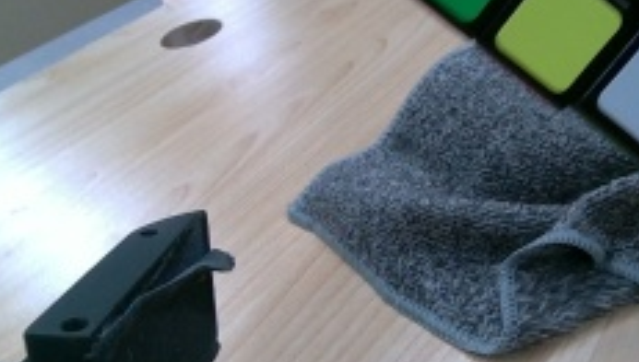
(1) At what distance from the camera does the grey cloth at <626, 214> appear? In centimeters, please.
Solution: 19.2 cm
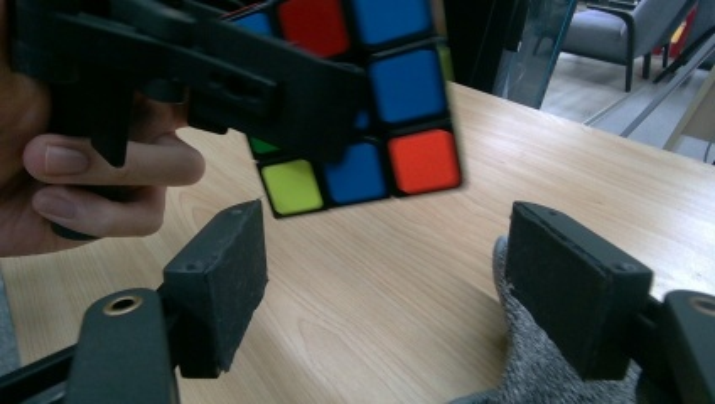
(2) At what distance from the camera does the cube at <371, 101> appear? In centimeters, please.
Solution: 7.3 cm
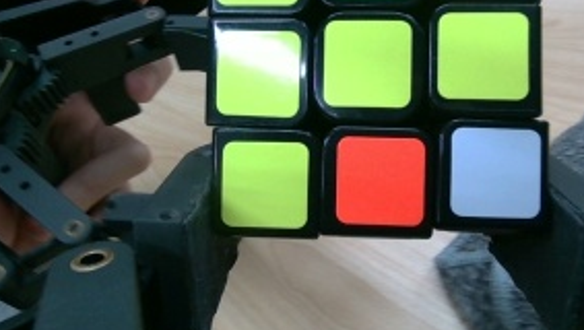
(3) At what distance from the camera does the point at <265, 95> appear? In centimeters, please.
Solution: 7.9 cm
